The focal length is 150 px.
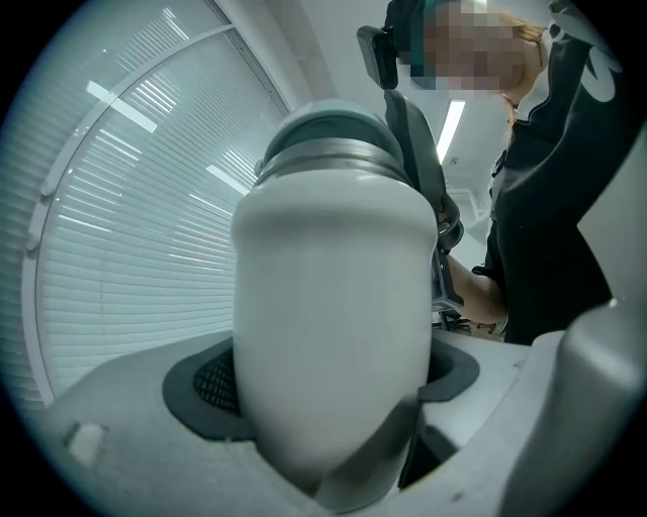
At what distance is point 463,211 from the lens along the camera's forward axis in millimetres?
2659

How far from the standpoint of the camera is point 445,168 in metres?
2.367

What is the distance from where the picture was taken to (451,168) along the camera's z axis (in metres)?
2.329

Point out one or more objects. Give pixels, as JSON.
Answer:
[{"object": "white bottle", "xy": [329, 303]}]
